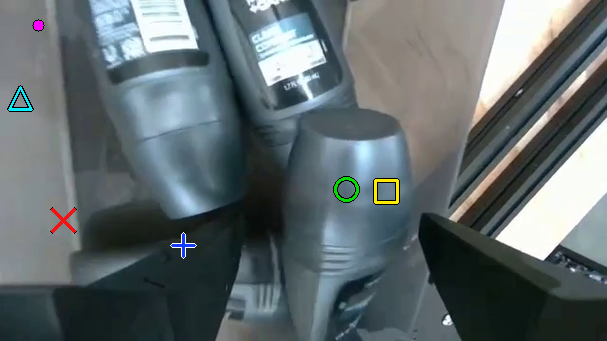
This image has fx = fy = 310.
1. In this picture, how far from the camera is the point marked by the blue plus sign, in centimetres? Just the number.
7.6
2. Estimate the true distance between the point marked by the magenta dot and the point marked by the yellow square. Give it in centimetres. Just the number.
14.1
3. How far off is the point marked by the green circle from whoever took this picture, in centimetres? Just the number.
8.6
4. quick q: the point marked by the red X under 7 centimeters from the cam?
no
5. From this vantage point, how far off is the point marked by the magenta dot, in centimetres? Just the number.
11.5
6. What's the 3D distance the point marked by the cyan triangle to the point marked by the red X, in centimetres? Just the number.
5.4
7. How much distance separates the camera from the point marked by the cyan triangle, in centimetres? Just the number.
12.0
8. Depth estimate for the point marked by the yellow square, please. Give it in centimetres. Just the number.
8.8
